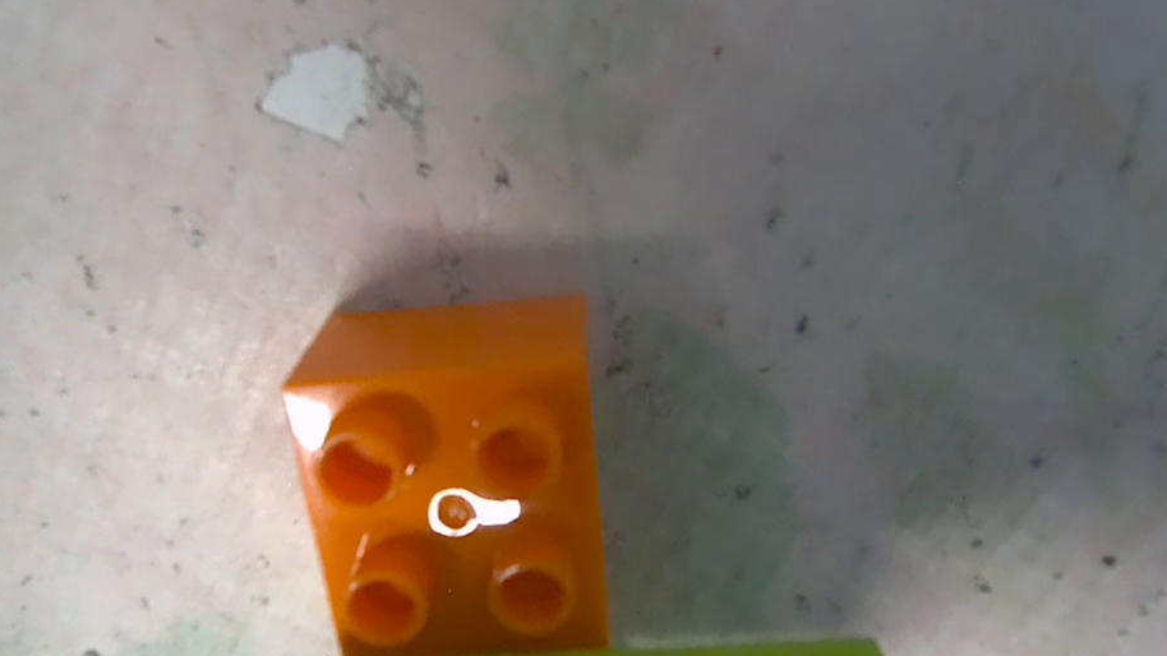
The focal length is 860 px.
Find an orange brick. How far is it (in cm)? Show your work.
Location: (436, 401)
Endpoints: (305, 493), (595, 471)
Size in pixels = sqrt((595 - 305)^2 + (493 - 471)^2) = 291 px
Actual size: about 3.0 cm
Depth = focal length * actual size / size in pixels = 860 * 3.0 / 291 = 8.9 cm
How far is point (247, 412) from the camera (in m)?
0.112
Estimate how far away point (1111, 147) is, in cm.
10.1
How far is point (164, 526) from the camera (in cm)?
11.8
